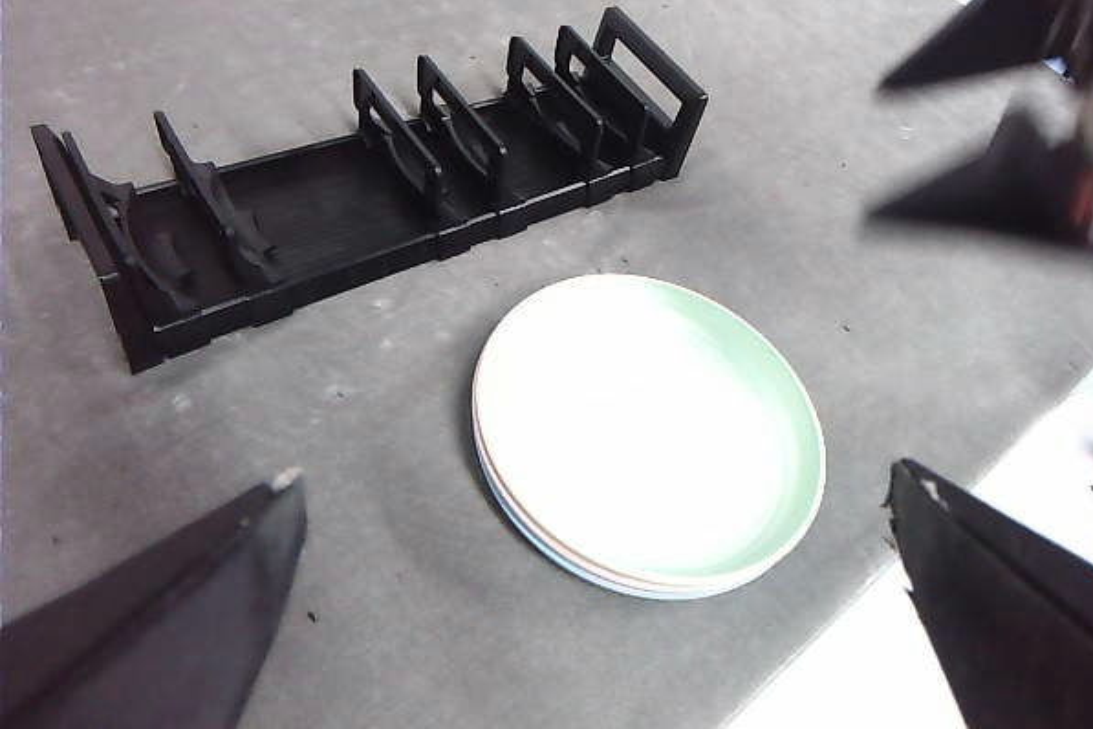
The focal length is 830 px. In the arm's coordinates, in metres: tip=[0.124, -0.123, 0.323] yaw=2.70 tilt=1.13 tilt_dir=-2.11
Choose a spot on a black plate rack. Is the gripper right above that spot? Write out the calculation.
Black plate rack: at (205, 253)
Going straight down, the gripper lands: below the image
Gap right in the image ≈ -0.186 m
Gap up in the image ≈ 0.300 m
Image right, in the arm's axes = (cos(yaw), sin(yaw)) = (cos(2.70), sin(2.70)) = (-0.904, 0.427)
Image up, in the arm's axes = (-sin(yaw), cos(yaw)) = (-0.427, -0.904)
Move = gap right × image right + gap up × image up = -0.186 × (-0.904, 0.427) + 0.300 × (-0.427, -0.904) = (0.040, -0.351) m
New position = tip + move = (0.124, -0.123) + (0.040, -0.351) = (0.164, -0.474) m
Distance to move = √(0.040² + (-0.351)²) = 0.353 m
Lined up (within 0.02 m)? 0.353 ≥ 0.02, so no
